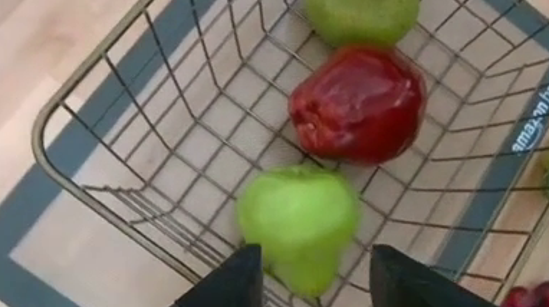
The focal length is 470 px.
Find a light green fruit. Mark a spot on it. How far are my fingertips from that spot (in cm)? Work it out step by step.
Where the fingertips would meet: pixel (315, 269), depth ≈ 11.0 cm
Light green fruit: pixel (298, 221), depth ≈ 26.3 cm
Ahead = object depth - fingertip depth = 26.3 - 11.0 = 15.3 cm
Right of the fingertips ≈ 0.4 cm
Down from the fingertips ≈ 0.0 cm
Total distance = √(ahead² + right² + down²) = √(15.3² + 0.4² + 0.0²) = 15.3 cm
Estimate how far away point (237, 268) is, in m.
0.090
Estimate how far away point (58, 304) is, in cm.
29.9
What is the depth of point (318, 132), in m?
0.277
